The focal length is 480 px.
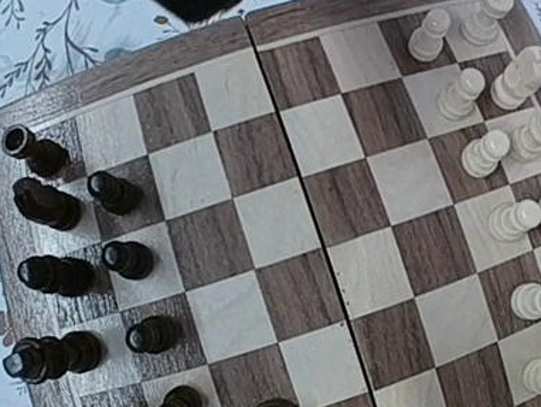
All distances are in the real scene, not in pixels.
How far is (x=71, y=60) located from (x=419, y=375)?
23.4cm

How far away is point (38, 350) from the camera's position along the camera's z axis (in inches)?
5.69

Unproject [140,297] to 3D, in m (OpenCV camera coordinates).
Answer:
(-0.053, 0.038, 0.192)

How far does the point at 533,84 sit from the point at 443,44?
0.167ft

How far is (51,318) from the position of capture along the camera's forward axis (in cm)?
19.2

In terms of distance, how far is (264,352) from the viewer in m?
0.185

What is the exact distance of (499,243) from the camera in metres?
0.190

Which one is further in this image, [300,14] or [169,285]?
[300,14]

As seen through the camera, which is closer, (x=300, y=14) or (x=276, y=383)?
(x=276, y=383)

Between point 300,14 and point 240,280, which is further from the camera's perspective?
point 300,14

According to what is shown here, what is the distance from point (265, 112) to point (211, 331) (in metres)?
0.094

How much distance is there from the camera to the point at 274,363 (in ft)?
0.603

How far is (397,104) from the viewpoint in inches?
8.03

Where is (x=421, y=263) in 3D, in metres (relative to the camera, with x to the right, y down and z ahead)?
(0.061, 0.024, 0.190)

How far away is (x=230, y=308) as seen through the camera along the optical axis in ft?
0.620

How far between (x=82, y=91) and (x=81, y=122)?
0.63 inches

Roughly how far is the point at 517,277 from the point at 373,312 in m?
0.066

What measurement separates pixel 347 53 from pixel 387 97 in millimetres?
27

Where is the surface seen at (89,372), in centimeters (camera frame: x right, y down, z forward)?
(-7.6, 7.1, 18.6)

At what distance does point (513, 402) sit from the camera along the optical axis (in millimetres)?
176

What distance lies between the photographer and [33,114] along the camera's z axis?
0.211 meters
